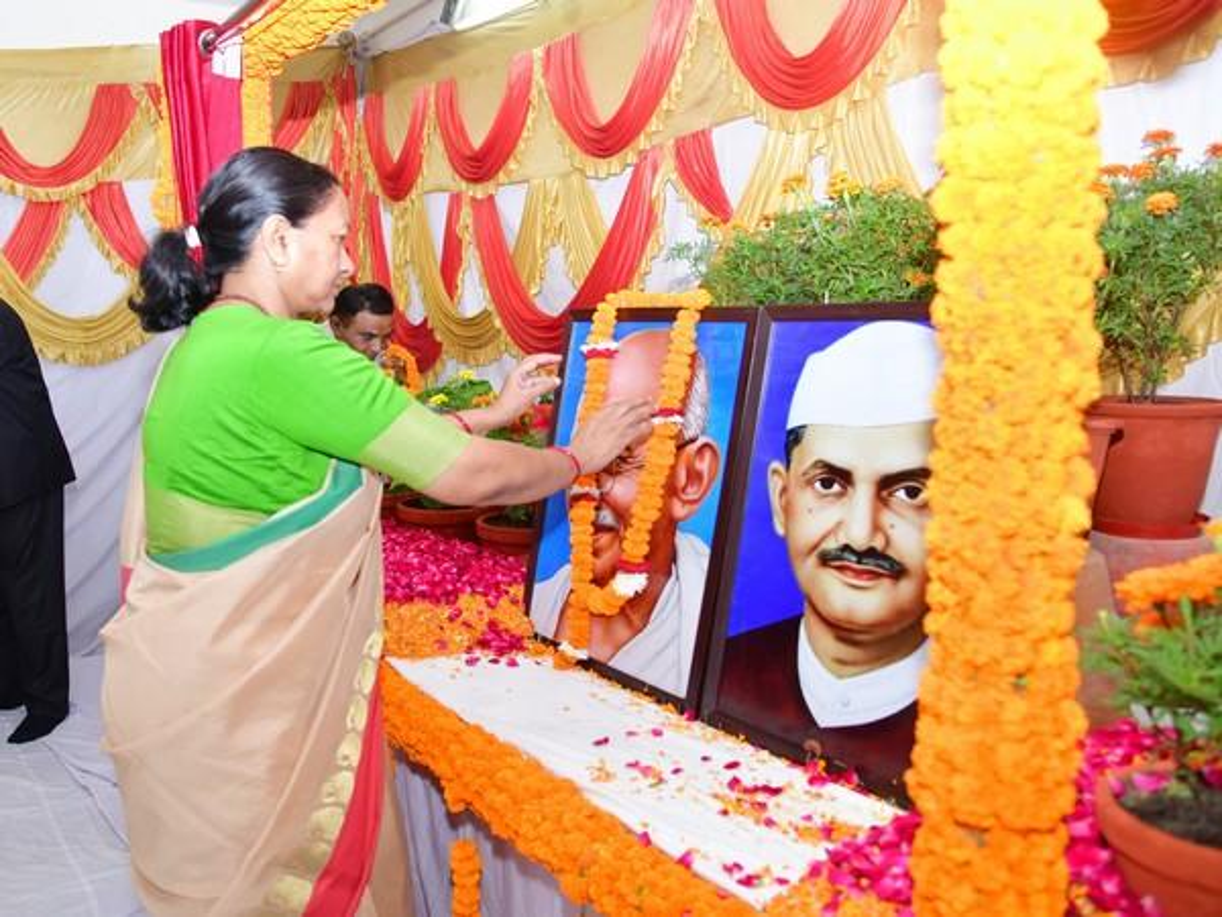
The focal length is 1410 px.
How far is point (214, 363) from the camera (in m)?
2.003
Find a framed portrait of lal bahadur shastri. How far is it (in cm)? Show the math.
Location: (829, 543)
Endpoints: (813, 754), (850, 310)
Span in pixels = √((850 - 813)² + (754 - 310)²) = 446 px
Physical span ≈ 68.8 cm
Distance from the camera = focal length · physical span / span in pixels = 1410 · 68.8 / 446 = 217.5 cm
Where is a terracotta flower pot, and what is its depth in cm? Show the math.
Location: (440, 518)
Endpoints: (396, 512), (473, 522)
Span in pixels = √((473 - 396)² + (522 - 512)²) = 78 px
Physical span ≈ 19.9 cm
Distance from the camera = focal length · physical span / span in pixels = 1410 · 19.9 / 78 = 359.7 cm
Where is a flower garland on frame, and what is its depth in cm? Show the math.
Location: (652, 465)
Endpoints: (583, 649), (660, 294)
Span in pixels = √((660 - 583)² + (649 - 294)²) = 363 px
Physical span ≈ 64.2 cm
Distance from the camera = focal length · physical span / span in pixels = 1410 · 64.2 / 363 = 249.4 cm
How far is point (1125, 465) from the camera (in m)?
2.125
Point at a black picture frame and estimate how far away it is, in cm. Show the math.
Location: (746, 545)
Endpoints: (774, 752), (791, 308)
Span in pixels = √((791 - 774)² + (752 - 308)²) = 444 px
Physical span ≈ 73.1 cm
Distance from the camera = focal length · physical span / span in pixels = 1410 · 73.1 / 444 = 232.1 cm
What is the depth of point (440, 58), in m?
4.993
